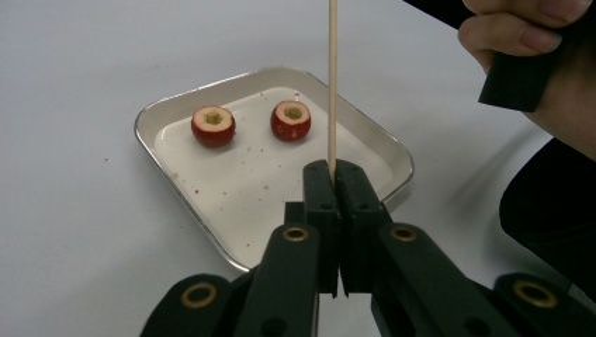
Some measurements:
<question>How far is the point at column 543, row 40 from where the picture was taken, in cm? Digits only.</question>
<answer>12</answer>
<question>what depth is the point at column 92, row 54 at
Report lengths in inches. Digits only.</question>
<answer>10</answer>
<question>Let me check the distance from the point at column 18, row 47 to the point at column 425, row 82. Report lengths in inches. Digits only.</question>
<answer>15</answer>
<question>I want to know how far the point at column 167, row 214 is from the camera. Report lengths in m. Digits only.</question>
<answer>0.18</answer>
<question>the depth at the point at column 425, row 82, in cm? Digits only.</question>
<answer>33</answer>
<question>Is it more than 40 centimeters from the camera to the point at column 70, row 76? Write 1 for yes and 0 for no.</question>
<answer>0</answer>
